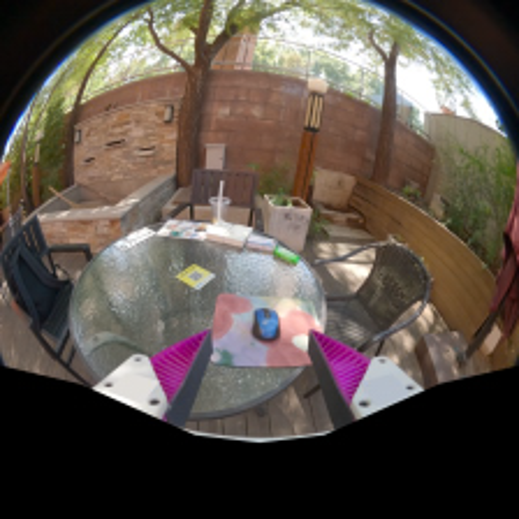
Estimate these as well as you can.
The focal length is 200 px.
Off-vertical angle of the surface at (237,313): 88°
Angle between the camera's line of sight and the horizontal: 33°
